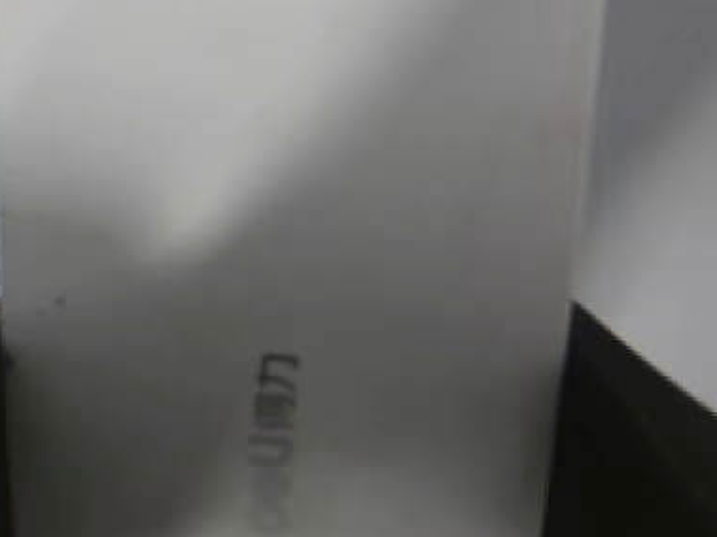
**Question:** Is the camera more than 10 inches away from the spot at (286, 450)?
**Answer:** no

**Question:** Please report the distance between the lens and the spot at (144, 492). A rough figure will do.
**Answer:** 4 inches

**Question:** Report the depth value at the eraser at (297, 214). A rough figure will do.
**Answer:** 4 inches

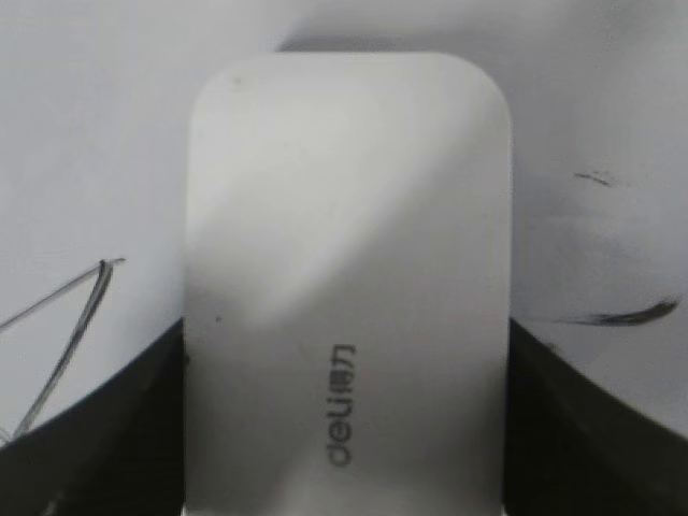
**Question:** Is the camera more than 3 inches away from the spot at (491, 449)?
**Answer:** yes

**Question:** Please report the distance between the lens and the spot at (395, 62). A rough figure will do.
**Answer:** 4 inches

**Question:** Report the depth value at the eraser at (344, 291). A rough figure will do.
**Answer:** 4 inches

